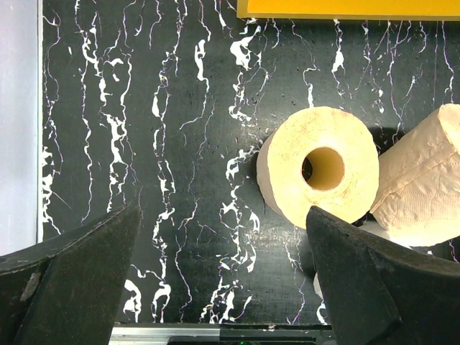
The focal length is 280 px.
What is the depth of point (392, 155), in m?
0.291
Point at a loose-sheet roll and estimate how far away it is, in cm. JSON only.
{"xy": [326, 136], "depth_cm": 25.4}
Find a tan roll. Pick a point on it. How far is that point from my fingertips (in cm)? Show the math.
Where the fingertips would meet: at (221, 210), depth ≈ 14.9 cm
Tan roll: at (415, 205), depth ≈ 26.4 cm
Forward = object depth − fingertip depth = 26.4 − 14.9 = 11.5 cm
Right of the fingertips ≈ 18.3 cm
Down from the fingertips ≈ 1.1 cm
Straight-line distance = √(forward² + right² + down²) = √(11.5² + 18.3² + 1.1²) = 21.6 cm
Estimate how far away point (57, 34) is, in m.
0.359
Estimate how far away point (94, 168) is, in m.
0.362
